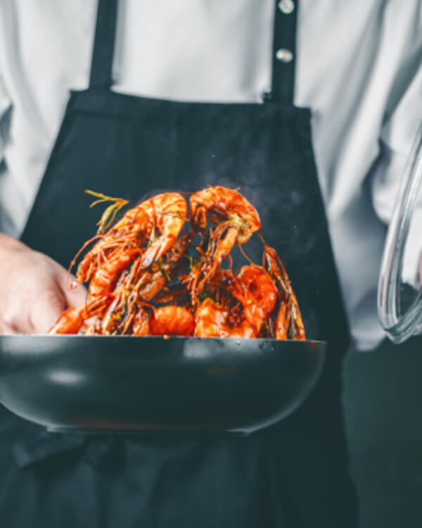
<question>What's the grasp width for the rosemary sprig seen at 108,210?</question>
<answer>Approximately 3.0 centimeters</answer>
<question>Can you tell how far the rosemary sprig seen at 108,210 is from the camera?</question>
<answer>Approximately 66.7 centimeters</answer>
